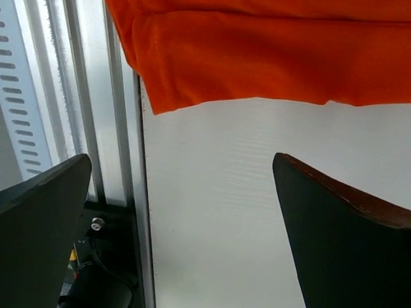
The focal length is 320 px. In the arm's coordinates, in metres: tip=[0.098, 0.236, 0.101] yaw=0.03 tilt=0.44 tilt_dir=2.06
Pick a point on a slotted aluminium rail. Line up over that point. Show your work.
Slotted aluminium rail: pixel (10, 46)
Spot straight below the gripper: (204, 99)
Gap right in the picture ≈ -0.154 m
Gap up in the picture ≈ 0.024 m
Picture right, in the arm's axes = (cos(yaw), sin(yaw)) = (cos(0.03), sin(0.03)) = (1.000, 0.030)
Picture up, in the arm's axes = (-sin(yaw), cos(yaw)) = (-0.030, 1.000)
Move = gap right × picture right + gap up × picture up = -0.154 × (1.000, 0.030) + 0.024 × (-0.030, 1.000) = (-0.155, 0.019) m
New position = tip + move = (0.098, 0.236) + (-0.155, 0.019) = (-0.057, 0.255) m
Length of the move = √((-0.155)² + 0.019²) = 0.156 m
Already lined up (within 0.02 m)? 0.156 ≥ 0.02, so no
